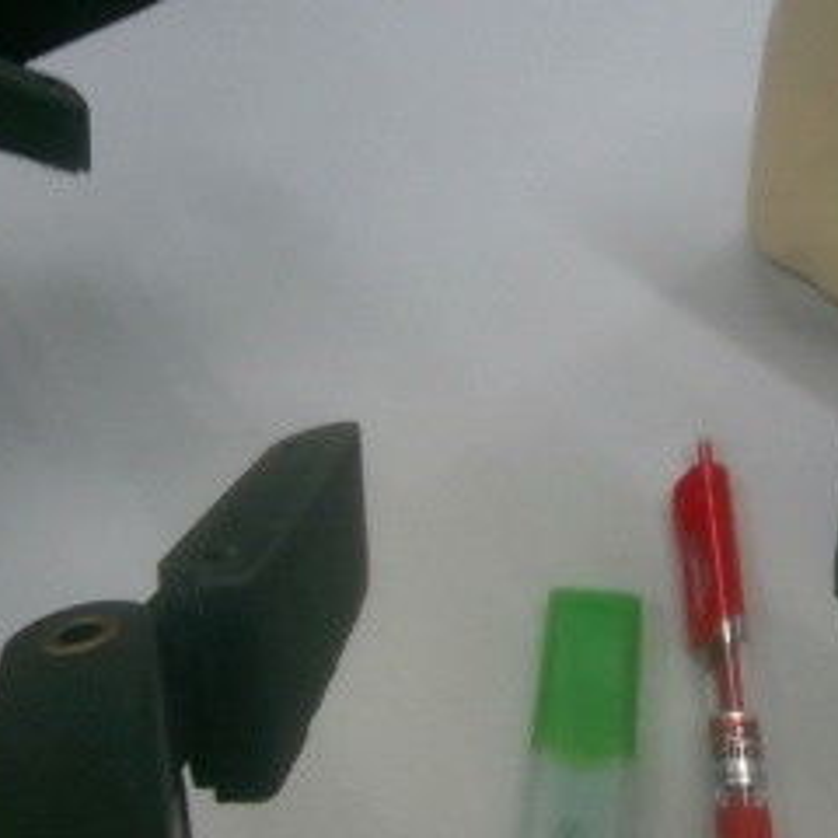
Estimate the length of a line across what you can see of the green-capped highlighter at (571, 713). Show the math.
Actual span ≈ 2.3 cm
Opposite edges: (535, 711), (636, 717)
Span in the image = sqrt((636 - 535)^2 + (717 - 711)^2) = 101 px
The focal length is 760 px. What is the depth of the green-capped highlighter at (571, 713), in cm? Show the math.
Distance from the camera = focal length * actual span / span in the image = 760 * 2.3 / 101 = 17.3 cm
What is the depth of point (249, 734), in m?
0.069
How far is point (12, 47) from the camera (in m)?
0.430
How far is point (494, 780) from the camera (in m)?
0.180
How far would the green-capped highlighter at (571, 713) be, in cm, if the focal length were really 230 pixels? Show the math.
Distance from the camera = focal length * actual span / span in the image = 230 * 2.3 / 101 = 5.2 cm
